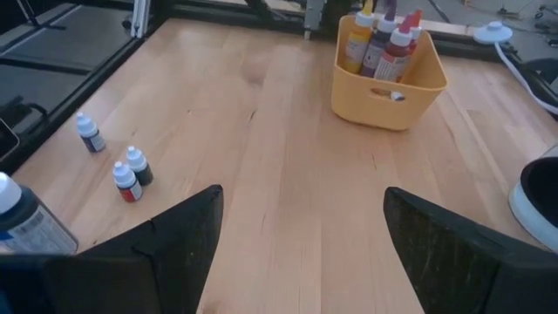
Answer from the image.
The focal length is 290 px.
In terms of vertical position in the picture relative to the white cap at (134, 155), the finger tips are further down.
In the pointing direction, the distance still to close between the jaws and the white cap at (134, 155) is 158 mm.
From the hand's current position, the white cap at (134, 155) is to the left.
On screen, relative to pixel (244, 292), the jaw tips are higher.
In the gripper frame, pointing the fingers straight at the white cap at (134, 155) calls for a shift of 148 mm to the left and 38 mm down.
